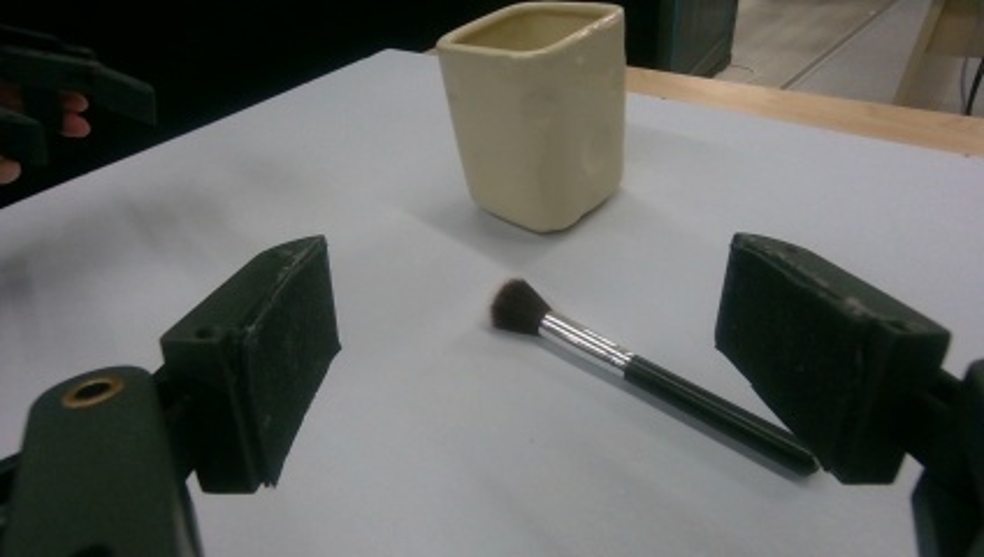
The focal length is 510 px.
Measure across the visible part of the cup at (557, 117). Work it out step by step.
Real size ≈ 9.6 cm
Edge pixels: (451, 117), (623, 117)
Size in pixels = 623 − 451 = 172 px
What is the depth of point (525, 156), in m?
0.264
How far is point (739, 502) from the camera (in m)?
0.168
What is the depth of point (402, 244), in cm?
31.9
